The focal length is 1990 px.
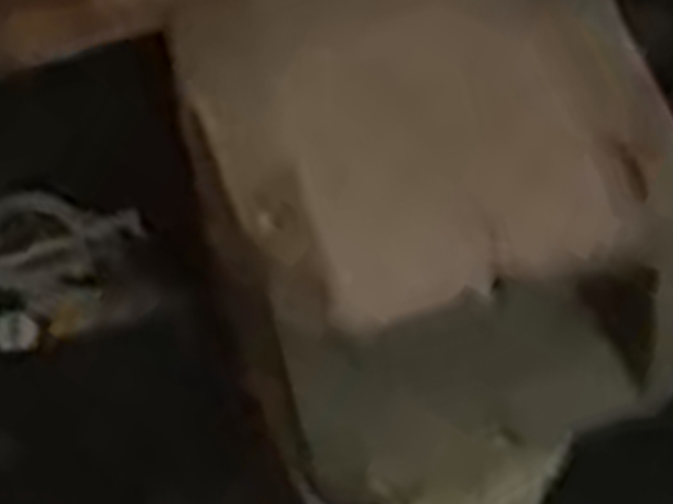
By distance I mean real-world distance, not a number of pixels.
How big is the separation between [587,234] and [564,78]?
0.068m

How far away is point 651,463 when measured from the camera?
103.5cm

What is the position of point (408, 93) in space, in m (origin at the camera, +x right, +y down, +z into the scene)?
(0.031, -0.069, 0.871)

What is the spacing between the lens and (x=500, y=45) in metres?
0.855

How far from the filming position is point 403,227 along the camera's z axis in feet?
2.799

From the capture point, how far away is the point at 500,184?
0.844 metres

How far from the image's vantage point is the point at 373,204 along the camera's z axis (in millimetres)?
860

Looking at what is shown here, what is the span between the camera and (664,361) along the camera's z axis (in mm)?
888

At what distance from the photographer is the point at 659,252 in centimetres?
83.2

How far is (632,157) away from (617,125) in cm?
1.6

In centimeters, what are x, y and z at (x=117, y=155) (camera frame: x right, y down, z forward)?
(-13.3, -6.0, 125.4)

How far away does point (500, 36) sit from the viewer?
0.856m

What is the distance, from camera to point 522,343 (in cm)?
99.4

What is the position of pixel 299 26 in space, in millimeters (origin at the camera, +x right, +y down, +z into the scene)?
(-17, -101, 894)
